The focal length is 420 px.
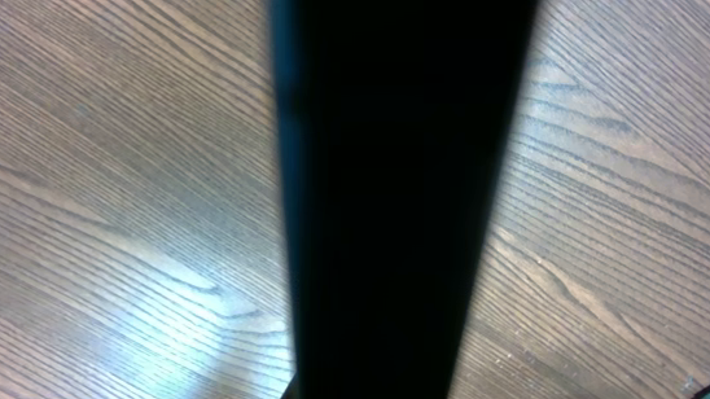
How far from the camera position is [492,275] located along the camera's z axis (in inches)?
13.68

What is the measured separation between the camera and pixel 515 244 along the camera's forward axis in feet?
1.124

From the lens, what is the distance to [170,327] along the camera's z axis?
338mm

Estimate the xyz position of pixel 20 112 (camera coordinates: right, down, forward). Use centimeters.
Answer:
(-24.2, -6.3, 29.6)

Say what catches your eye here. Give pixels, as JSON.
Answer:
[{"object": "phone", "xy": [394, 174]}]

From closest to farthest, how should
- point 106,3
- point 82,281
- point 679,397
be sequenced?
point 106,3 → point 82,281 → point 679,397

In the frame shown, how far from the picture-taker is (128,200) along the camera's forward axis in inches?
12.38

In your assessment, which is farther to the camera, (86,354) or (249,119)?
(86,354)

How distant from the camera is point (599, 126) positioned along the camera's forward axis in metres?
0.327

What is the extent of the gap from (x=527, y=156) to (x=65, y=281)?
1.236 ft

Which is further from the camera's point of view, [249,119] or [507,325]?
[507,325]

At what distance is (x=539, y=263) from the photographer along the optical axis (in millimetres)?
348

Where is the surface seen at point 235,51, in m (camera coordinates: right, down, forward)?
(-0.085, -0.105, 0.298)

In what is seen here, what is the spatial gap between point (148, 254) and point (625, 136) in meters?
0.382

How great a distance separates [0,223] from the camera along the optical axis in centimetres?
31.1

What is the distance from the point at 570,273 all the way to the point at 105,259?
37.7 cm

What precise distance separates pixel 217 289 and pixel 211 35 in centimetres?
19.2

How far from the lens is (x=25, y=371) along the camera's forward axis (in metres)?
0.339
